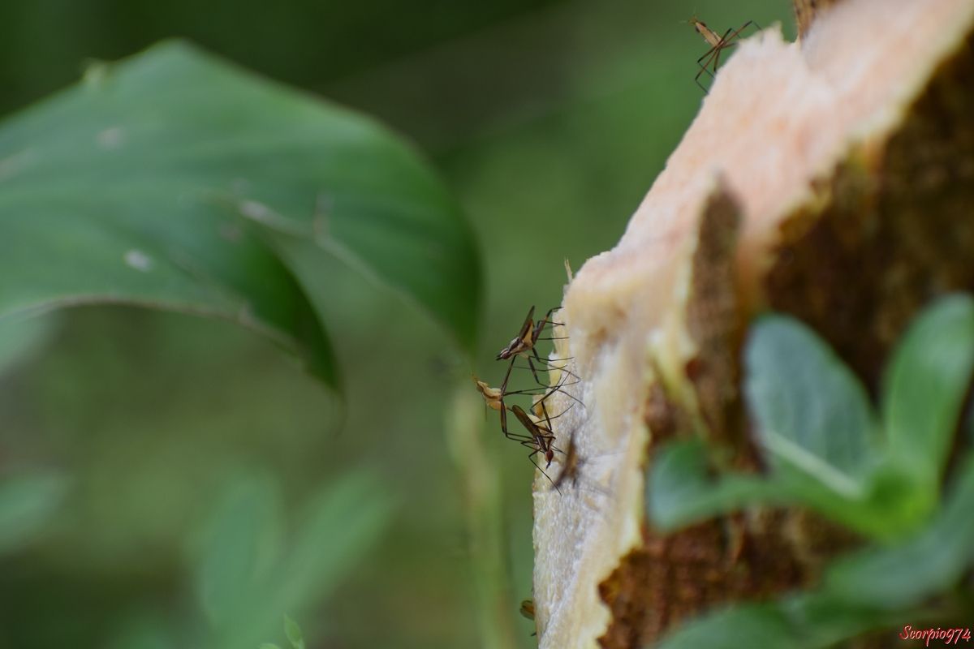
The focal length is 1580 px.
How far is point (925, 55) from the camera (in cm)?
24.5
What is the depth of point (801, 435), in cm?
20.8
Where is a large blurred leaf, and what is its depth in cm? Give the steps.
Location: (808, 405)
Opposite edges: (760, 320), (858, 494)
Size in pixels = sqrt((858 - 760)**2 + (494 - 320)**2) = 200 px
Physical size ~ 2.7 cm
Distance = focal length * physical size / size in pixels = 1580 * 2.7 / 200 = 21.3 cm
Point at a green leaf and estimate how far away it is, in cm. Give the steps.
Location: (741, 491)
Opposite edges: (646, 483), (924, 510)
Size in pixels = sqrt((924 - 646)**2 + (510 - 483)**2) = 279 px
Physical size ~ 3.5 cm
Distance = focal length * physical size / size in pixels = 1580 * 3.5 / 279 = 19.8 cm
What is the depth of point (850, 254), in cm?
24.2
